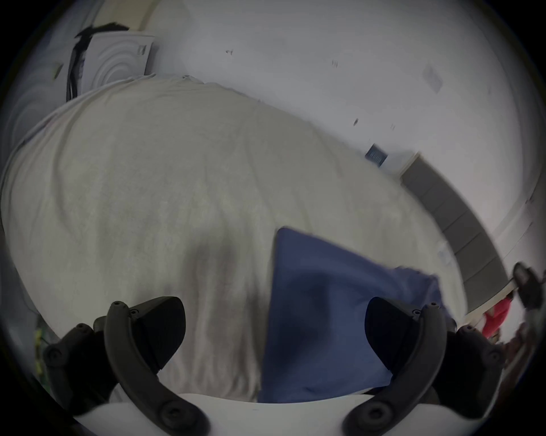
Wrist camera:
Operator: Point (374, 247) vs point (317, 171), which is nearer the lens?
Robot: Point (374, 247).
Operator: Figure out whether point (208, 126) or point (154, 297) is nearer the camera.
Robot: Should be point (154, 297).
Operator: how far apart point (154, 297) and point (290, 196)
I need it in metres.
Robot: About 0.217 m apart.
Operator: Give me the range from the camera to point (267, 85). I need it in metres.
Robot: Maybe 0.820 m.
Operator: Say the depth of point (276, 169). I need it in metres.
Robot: It's roughly 0.280 m from the lens.
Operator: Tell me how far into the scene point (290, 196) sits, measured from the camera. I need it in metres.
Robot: The camera is 0.246 m from point (290, 196).
